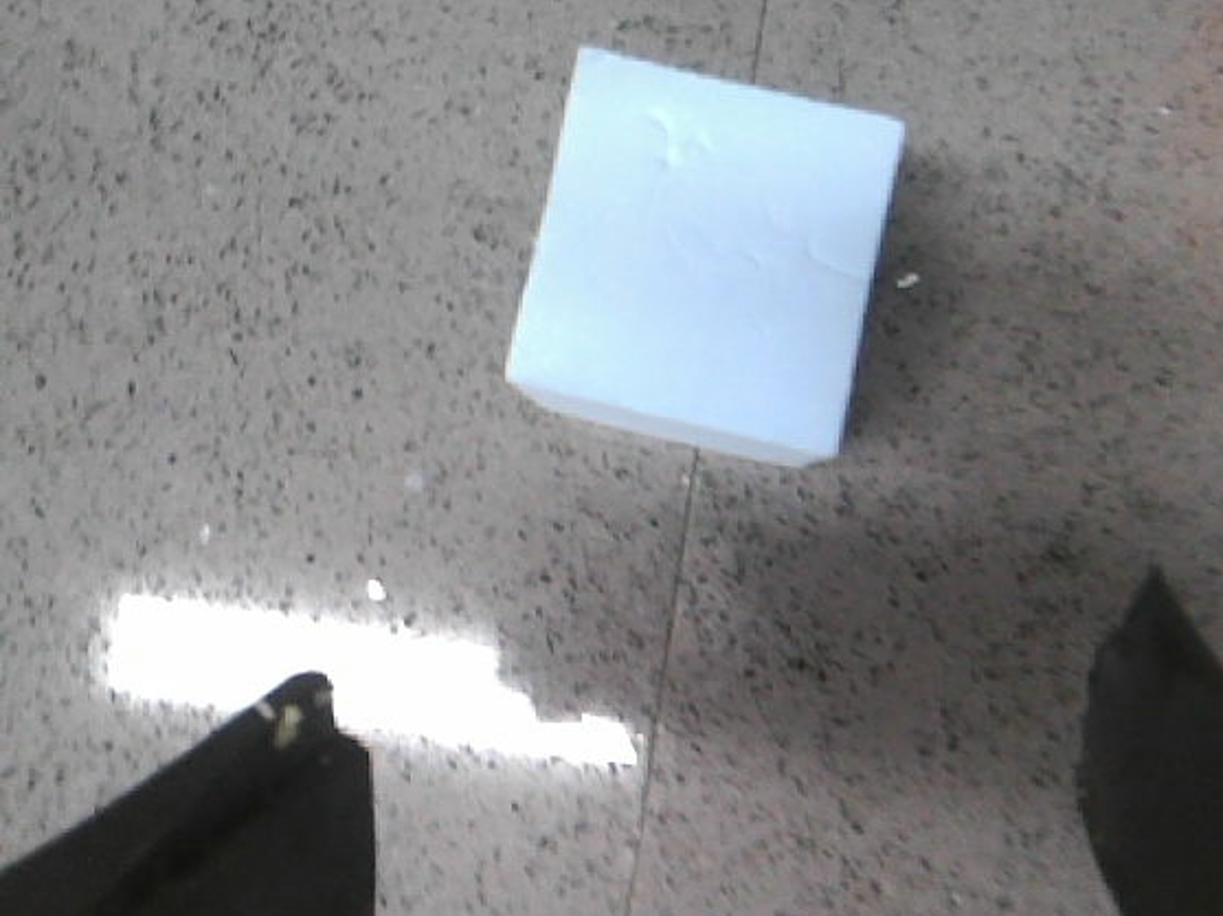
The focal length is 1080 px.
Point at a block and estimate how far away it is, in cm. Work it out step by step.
Position in the image: (694, 299)
Edges: (541, 223), (866, 298)
Size in the image = √((866 − 541)² + (298 − 223)²) = 334 px
True size ≈ 5.8 cm
Distance from the camera = focal length × true size / size in the image = 1080 × 5.8 / 334 = 18.8 cm
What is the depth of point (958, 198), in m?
0.25
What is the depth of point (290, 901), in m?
0.10
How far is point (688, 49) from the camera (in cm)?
25.1
